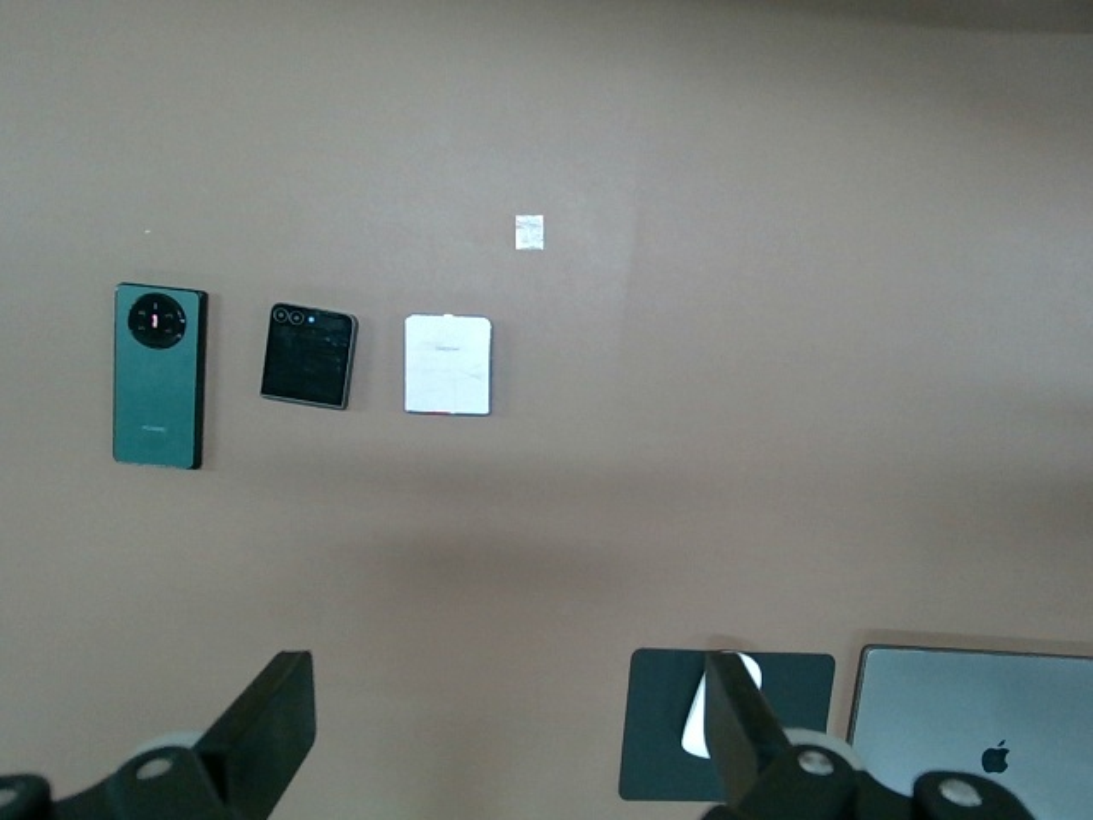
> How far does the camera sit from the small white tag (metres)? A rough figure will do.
Approx. 0.58 meters
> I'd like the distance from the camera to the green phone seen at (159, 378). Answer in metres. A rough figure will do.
Approx. 0.57 meters
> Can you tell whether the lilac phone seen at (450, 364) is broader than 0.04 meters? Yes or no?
Yes
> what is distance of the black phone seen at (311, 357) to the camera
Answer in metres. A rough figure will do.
Approx. 0.57 meters
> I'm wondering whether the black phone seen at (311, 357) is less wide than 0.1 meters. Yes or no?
Yes
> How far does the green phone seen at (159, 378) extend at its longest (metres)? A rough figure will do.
Approx. 0.16 meters
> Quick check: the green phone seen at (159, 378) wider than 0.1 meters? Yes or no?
No
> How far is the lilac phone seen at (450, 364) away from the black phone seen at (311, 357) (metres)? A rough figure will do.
Approx. 0.12 meters
